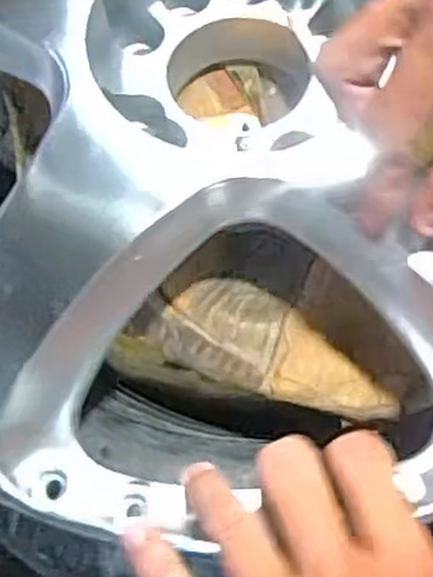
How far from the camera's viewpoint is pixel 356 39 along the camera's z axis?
286 millimetres

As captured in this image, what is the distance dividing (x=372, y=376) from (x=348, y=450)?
0.271ft

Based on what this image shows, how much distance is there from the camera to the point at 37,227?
34.1cm

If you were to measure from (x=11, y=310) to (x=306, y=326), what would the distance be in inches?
5.25

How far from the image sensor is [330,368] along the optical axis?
37.4cm

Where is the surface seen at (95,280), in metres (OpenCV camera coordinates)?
(-0.047, -0.004, 0.326)

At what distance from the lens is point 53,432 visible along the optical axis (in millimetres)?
329

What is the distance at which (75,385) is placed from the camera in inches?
13.11

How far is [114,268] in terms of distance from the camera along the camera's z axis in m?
0.33

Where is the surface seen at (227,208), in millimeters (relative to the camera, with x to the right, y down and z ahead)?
(5, -33, 331)

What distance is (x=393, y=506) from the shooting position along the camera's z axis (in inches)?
11.35

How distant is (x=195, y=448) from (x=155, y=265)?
112mm

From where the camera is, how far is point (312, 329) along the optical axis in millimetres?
380

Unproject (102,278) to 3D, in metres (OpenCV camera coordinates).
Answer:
(-0.045, -0.005, 0.326)

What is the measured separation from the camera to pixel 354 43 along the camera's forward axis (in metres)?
0.29

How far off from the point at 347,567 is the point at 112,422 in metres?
0.17
